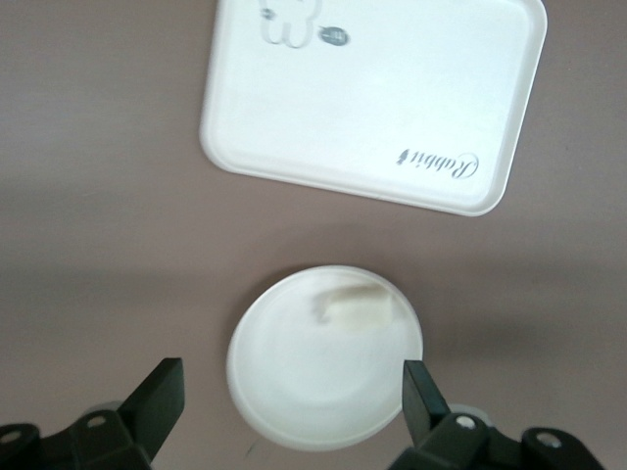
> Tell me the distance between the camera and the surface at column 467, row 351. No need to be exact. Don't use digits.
Forty-three centimetres.
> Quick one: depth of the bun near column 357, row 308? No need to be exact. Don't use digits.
Forty centimetres.
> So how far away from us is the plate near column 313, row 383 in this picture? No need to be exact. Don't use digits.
Forty-one centimetres.
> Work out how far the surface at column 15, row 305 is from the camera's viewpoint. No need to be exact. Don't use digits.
Thirty-five centimetres.
